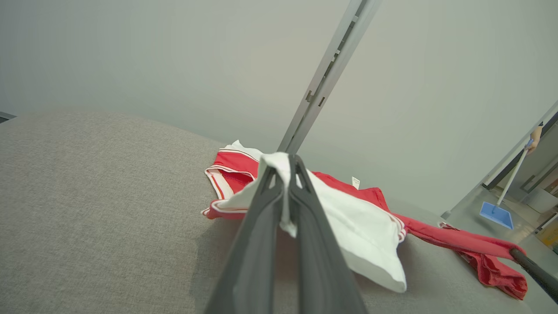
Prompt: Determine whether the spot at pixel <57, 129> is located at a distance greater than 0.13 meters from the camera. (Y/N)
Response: Y

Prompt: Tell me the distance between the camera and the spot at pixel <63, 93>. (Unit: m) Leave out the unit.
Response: 0.612

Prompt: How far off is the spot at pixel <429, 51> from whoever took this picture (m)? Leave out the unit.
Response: 0.692

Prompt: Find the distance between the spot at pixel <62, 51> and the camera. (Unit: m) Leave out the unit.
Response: 0.559

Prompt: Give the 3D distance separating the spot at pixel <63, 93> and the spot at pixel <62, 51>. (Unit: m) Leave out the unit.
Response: 0.129

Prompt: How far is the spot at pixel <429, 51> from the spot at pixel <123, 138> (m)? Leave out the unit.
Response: 0.888

